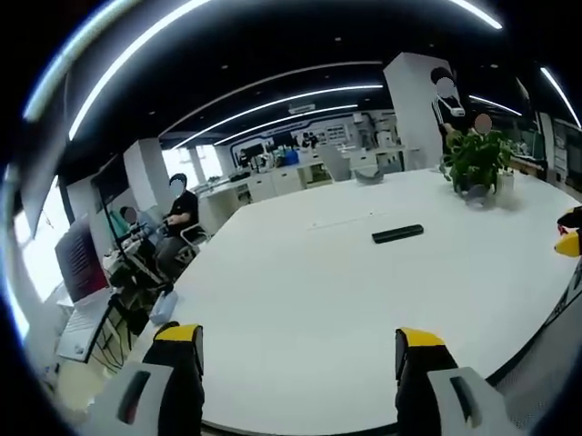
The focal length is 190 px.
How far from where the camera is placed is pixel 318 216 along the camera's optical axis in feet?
2.409

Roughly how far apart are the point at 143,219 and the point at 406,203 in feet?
9.882

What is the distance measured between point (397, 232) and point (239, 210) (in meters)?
0.979

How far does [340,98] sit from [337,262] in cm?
537.6

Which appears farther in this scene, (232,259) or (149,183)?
(149,183)

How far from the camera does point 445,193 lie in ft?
2.082

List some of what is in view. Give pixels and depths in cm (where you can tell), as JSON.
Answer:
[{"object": "big white table", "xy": [301, 300], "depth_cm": 36.5}, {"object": "potted green plant", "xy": [476, 162]}, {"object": "black remote control", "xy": [398, 233], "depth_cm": 47.0}]

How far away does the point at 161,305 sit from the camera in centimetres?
38.6

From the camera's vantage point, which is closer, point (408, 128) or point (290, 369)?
point (290, 369)

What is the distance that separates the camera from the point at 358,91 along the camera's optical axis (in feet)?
12.312

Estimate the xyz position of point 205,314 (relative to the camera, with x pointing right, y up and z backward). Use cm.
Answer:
(-22.0, -18.9, -37.9)

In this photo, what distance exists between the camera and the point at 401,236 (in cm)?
46.1

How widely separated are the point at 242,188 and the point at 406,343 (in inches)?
136.68

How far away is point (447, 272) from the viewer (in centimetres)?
30.1

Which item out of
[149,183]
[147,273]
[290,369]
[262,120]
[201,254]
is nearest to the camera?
[290,369]

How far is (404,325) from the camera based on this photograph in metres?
0.246

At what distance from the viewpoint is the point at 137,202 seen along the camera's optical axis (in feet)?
9.694

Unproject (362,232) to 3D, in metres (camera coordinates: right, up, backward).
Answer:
(0.178, 0.001, -0.539)
